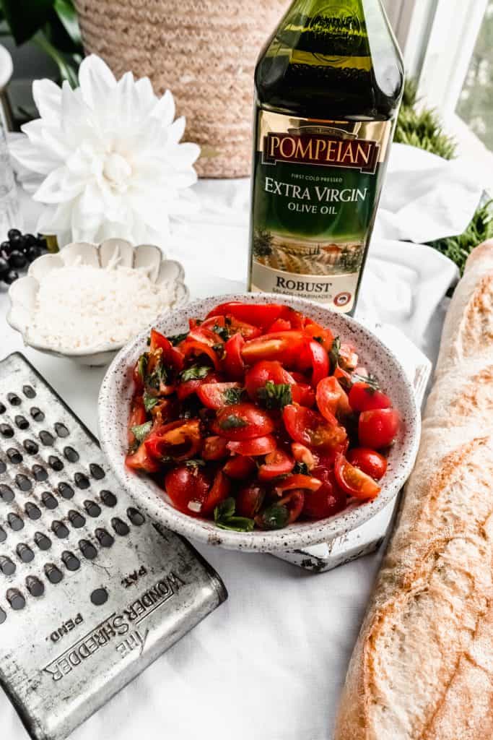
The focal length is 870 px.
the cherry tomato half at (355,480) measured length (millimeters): 27
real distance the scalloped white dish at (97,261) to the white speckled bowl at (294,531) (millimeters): 299
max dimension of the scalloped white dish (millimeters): 129
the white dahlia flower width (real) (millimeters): 143
